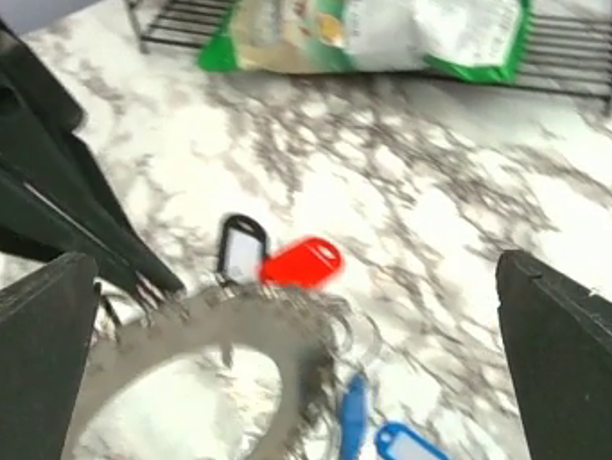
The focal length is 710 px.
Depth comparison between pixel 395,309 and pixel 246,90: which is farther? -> Pixel 246,90.
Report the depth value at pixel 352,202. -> 20.9 in.
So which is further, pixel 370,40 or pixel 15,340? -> Pixel 370,40.
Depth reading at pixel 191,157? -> 22.9 in.
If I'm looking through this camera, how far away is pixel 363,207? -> 20.8 in.
